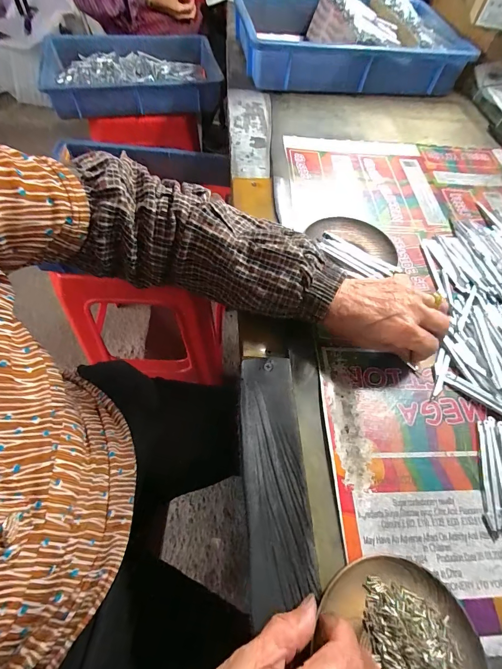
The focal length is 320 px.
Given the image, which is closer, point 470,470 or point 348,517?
point 348,517

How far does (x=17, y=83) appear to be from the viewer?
63.74 inches

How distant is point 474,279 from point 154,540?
528 mm

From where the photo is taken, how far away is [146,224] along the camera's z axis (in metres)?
0.294

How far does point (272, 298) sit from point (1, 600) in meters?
0.282

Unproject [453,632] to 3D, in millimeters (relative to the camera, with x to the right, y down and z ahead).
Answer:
(138, 203, 219)

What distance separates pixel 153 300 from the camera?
62.6 centimetres

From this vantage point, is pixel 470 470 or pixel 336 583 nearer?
pixel 336 583

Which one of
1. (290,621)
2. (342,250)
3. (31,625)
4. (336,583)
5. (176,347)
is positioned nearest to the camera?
(290,621)

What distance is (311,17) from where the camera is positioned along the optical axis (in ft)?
2.180

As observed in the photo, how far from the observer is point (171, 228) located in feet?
0.976

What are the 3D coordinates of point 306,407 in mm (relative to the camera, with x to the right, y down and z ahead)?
(51, 68, 299)

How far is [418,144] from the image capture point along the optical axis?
552 millimetres

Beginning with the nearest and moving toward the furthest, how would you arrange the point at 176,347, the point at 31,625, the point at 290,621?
1. the point at 290,621
2. the point at 31,625
3. the point at 176,347

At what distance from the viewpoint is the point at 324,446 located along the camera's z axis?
0.928 ft

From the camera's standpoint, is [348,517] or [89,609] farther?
[89,609]

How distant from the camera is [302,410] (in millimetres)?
297

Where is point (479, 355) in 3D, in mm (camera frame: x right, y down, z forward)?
(236, 22, 331)

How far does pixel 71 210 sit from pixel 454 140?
0.639 metres

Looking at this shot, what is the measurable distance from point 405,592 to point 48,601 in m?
0.274

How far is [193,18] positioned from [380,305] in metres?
1.281

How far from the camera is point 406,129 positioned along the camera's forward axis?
22.43 inches

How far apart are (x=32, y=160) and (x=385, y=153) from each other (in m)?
0.511
